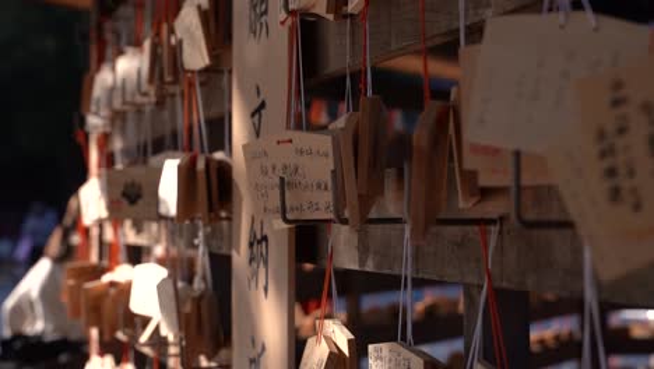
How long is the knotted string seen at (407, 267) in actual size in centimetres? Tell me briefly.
Roughly 14.6cm.
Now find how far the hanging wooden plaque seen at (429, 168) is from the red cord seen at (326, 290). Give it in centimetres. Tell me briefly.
Straight line: 25.5cm.
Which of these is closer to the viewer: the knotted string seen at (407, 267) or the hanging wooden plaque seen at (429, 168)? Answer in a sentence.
I'd say the hanging wooden plaque.
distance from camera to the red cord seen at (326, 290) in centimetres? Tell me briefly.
Depth: 95.9cm.
